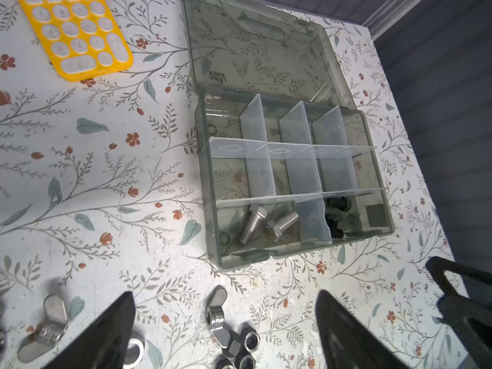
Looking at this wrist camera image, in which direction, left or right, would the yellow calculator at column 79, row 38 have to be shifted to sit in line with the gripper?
Right.
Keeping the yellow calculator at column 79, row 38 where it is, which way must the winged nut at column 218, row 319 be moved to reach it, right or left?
Left.
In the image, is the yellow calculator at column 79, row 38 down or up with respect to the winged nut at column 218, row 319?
Up.
